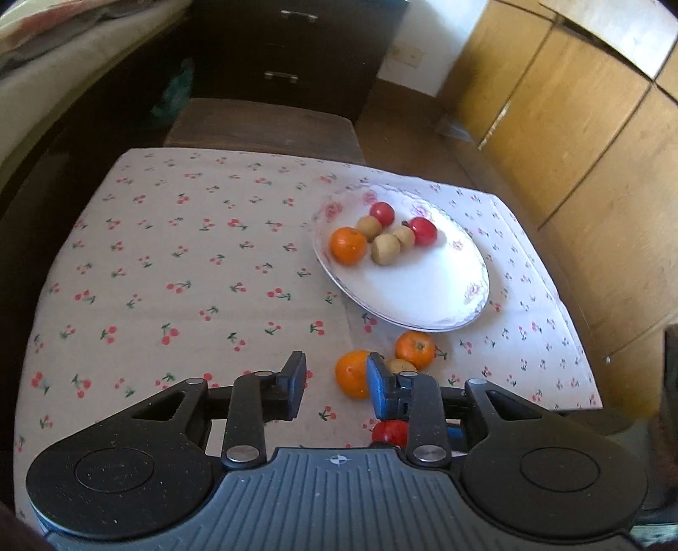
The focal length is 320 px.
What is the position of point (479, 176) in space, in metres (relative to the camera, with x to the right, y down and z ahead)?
(0.520, -0.410, 1.039)

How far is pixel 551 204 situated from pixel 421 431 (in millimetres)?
943

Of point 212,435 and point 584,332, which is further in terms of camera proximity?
point 584,332

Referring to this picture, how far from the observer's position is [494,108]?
36.27 inches

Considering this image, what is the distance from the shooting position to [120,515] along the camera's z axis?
0.036 metres

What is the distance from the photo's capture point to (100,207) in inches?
9.66

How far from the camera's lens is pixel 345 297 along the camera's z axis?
0.914 feet

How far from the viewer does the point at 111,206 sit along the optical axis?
252mm

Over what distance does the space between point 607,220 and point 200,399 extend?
35.18 inches

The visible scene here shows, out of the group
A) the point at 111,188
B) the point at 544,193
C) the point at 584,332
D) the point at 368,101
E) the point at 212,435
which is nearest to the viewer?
the point at 212,435

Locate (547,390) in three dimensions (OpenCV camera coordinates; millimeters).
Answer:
(232, 115, 283)

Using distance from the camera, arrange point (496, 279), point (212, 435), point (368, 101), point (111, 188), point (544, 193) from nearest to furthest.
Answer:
1. point (212, 435)
2. point (111, 188)
3. point (496, 279)
4. point (544, 193)
5. point (368, 101)

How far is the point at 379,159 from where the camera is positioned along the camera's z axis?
0.949 meters

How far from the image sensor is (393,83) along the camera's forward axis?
3.833ft

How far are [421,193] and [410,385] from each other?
14.40 inches

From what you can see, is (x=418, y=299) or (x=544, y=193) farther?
(x=544, y=193)

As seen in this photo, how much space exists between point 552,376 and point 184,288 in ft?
1.279

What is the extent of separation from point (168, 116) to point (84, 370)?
746mm

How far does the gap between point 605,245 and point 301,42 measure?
0.968 m

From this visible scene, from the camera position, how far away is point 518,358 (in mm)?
297

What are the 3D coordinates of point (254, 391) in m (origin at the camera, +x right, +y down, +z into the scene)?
(-0.026, 0.032, 0.091)

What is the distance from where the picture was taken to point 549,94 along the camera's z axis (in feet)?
2.232

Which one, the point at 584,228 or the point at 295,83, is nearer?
the point at 584,228
